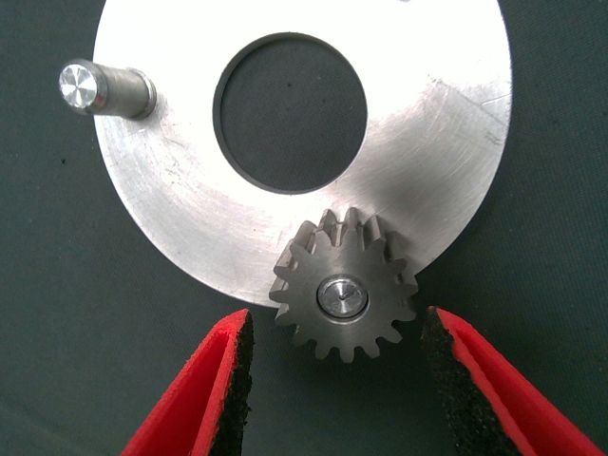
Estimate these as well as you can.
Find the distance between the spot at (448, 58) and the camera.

4.2 inches

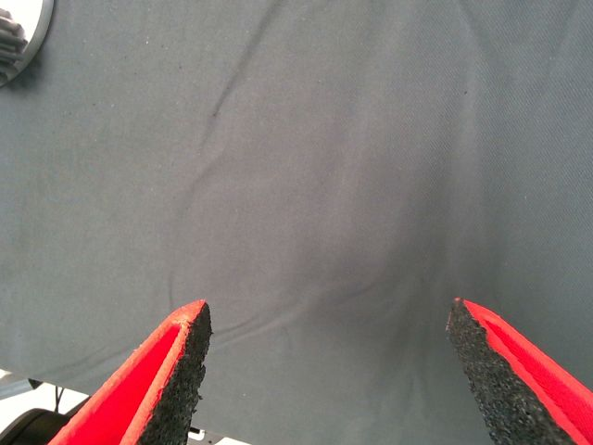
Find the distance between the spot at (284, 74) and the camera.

7.5 inches

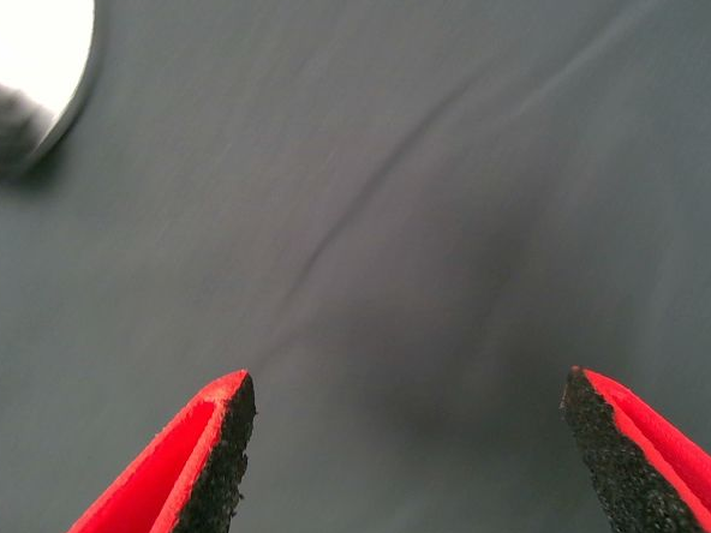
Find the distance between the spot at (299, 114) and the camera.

6.6 inches

